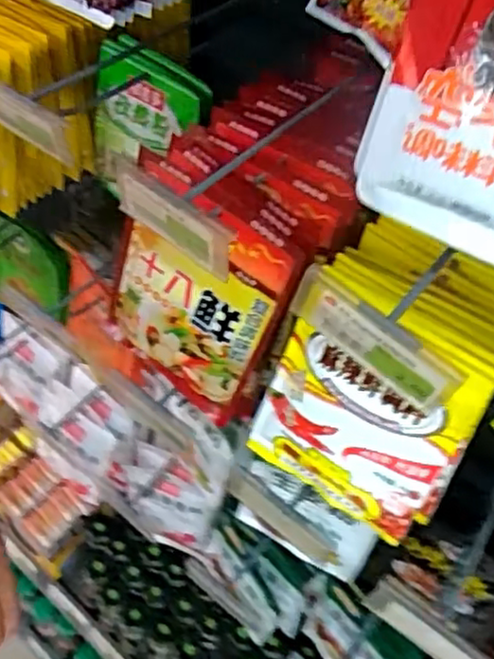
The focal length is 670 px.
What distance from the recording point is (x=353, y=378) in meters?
0.456

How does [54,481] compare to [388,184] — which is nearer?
[388,184]

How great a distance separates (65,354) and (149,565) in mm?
355

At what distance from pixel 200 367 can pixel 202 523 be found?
1.411 feet

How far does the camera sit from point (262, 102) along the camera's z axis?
57.1cm

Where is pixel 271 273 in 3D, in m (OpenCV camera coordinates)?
(0.017, -0.042, 0.492)

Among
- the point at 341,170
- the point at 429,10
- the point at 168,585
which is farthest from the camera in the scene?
the point at 168,585

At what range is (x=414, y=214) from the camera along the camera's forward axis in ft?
1.194

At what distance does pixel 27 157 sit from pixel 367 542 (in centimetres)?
51.1

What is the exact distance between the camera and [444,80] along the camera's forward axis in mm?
318

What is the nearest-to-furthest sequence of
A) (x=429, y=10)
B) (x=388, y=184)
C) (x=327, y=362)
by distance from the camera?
1. (x=429, y=10)
2. (x=388, y=184)
3. (x=327, y=362)

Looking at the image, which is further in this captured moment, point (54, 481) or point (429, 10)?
point (54, 481)

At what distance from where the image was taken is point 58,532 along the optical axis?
42.16 inches

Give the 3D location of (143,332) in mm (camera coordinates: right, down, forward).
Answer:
(-91, 2, 587)

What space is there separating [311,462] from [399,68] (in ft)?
0.911

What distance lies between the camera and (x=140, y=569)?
42.26 inches

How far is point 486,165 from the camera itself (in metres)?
0.327

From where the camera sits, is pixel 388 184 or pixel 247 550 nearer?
pixel 388 184

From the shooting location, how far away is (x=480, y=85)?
1.026 feet

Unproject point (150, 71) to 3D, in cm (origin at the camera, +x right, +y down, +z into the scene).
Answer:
(-8.6, -23.3, 57.7)

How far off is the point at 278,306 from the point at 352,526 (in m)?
0.284

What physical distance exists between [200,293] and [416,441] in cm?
19.3

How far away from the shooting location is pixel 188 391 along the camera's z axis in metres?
0.604
